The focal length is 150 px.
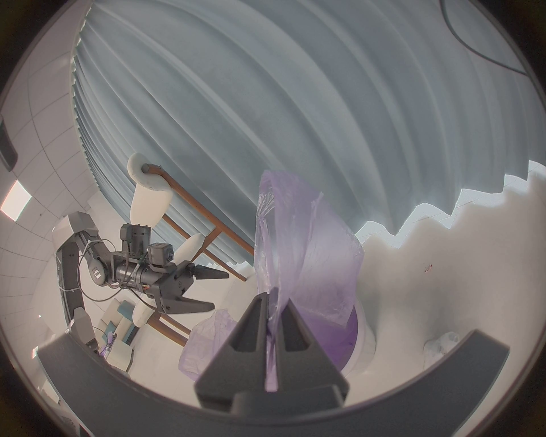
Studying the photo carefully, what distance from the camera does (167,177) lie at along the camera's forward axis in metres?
0.437

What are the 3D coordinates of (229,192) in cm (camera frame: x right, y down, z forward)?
(-19.0, -11.6, 63.0)

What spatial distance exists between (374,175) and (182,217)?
100.2 centimetres

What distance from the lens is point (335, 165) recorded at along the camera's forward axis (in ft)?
1.403

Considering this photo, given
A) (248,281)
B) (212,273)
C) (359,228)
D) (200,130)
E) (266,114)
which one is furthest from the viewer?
(248,281)

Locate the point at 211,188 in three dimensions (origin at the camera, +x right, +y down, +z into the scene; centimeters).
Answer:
(-27.0, -13.7, 61.9)

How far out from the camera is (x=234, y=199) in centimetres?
64.1

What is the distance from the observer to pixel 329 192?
0.459 meters

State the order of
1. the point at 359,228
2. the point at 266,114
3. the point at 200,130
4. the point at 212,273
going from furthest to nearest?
1. the point at 359,228
2. the point at 200,130
3. the point at 266,114
4. the point at 212,273

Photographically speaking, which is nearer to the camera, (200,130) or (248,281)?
(200,130)

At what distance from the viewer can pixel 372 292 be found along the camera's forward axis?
0.365 metres

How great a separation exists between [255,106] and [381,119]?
326 millimetres

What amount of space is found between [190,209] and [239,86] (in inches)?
25.56

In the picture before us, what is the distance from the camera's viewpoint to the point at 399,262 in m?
0.354

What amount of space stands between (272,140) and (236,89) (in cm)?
17.5

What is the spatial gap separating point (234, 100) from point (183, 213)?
28.36 inches

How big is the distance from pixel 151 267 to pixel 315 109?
1.650 feet

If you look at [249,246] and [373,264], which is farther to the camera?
[249,246]

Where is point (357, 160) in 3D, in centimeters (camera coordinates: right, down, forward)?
(22.9, -15.8, 34.5)

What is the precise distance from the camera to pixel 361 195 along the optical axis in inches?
17.83

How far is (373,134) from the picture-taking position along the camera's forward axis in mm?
285

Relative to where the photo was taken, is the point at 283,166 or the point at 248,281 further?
the point at 248,281

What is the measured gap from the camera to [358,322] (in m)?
0.169
